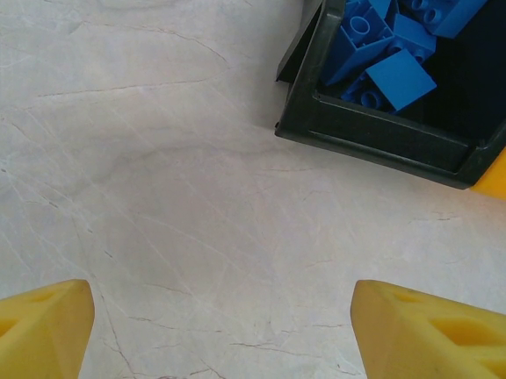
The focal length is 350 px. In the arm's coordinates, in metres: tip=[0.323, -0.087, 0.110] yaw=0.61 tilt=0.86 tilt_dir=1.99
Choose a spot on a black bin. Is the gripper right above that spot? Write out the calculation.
Black bin: pixel (383, 138)
Going straight down, the gripper lands at: (182, 304)
Error right in the image ≈ 0.101 m
Error up in the image ≈ 0.083 m
Image right, in the arm's axes = (cos(yaw), sin(yaw)) = (cos(0.61), sin(0.61)) = (0.820, 0.573)
Image up, in the arm's axes = (-sin(yaw), cos(yaw)) = (-0.573, 0.820)
Move = error right * image right + error up * image up = 0.101 * (0.820, 0.573) + 0.083 * (-0.573, 0.820) = (0.035, 0.126) m
Target = tip + move = (0.323, -0.087) + (0.035, 0.126) = (0.358, 0.039) m
Length of the move = sqrt(0.035^2 + 0.126^2) = 0.131 m
Lined up (within 0.02 m)? 0.131 >= 0.02, so no
